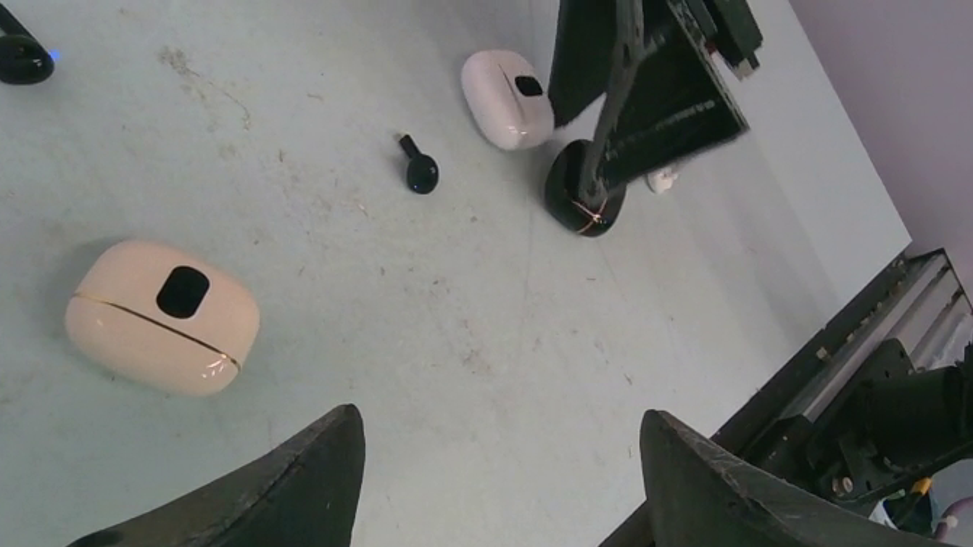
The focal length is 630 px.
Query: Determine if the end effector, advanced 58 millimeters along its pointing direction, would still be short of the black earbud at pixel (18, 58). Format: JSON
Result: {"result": true}
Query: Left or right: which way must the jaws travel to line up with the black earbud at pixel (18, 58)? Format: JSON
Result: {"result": "left"}
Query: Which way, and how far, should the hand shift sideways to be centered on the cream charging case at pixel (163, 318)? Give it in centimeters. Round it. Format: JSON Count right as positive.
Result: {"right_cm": -11}
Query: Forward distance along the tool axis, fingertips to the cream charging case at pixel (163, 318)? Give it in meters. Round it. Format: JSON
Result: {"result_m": 0.05}
